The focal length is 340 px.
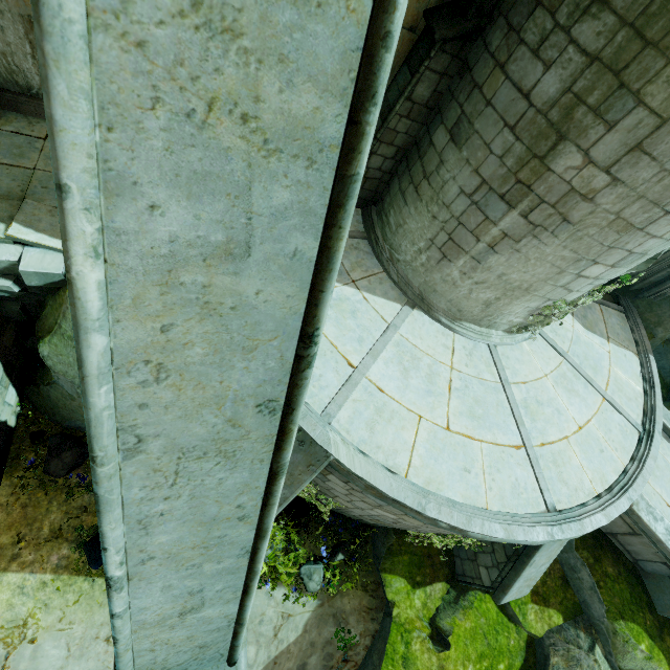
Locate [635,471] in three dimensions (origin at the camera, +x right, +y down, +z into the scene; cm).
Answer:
(718, 326, 799)

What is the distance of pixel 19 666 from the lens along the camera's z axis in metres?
6.07

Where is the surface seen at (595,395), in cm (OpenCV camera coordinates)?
(695, 161, 895)

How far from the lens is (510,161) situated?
5.46m

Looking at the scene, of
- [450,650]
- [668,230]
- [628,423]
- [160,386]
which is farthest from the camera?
[628,423]

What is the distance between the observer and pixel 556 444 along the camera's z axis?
7.59m

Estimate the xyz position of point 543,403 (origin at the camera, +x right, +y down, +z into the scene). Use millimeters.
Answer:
(5017, 1647, 8047)

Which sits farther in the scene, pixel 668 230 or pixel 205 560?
pixel 668 230

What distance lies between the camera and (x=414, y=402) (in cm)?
665

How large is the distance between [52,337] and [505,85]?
8341mm

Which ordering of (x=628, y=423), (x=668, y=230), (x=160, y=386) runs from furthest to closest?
(x=628, y=423) → (x=668, y=230) → (x=160, y=386)

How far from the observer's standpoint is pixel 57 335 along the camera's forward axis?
5.59 meters

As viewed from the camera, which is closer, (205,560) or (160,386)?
(160,386)

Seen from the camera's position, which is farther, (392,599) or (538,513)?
(392,599)

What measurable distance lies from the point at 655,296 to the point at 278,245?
49.8ft

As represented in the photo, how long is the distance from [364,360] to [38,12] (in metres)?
6.17

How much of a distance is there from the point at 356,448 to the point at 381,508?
1624mm

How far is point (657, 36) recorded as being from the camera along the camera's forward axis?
3.87 meters

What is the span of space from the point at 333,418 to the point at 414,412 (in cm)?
173

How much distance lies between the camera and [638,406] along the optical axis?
9445mm

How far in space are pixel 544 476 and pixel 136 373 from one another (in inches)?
326

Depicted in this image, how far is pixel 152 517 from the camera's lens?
5.13ft

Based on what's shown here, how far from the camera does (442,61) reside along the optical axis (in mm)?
5949
